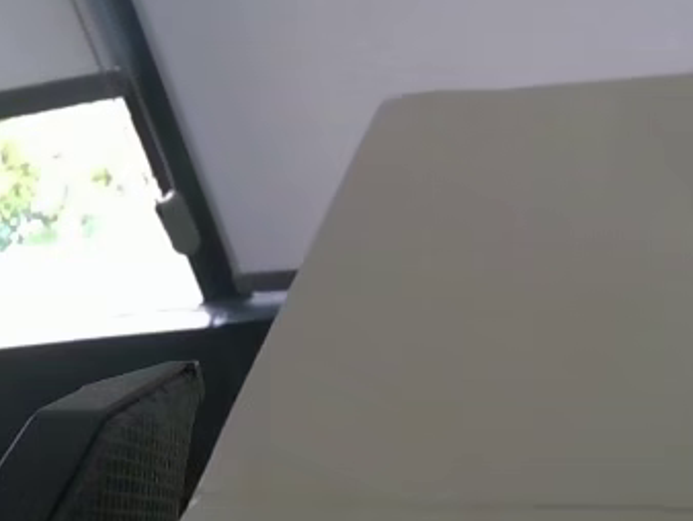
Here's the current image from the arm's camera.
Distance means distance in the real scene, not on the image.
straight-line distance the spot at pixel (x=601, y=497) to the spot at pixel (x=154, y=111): 965 mm
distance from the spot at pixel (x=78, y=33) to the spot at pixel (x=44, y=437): 1085 mm
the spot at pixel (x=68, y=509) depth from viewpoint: 65 mm
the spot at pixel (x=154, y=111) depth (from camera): 1139 mm
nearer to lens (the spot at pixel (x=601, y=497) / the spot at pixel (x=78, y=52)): the spot at pixel (x=601, y=497)
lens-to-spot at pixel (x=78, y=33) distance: 1069 mm
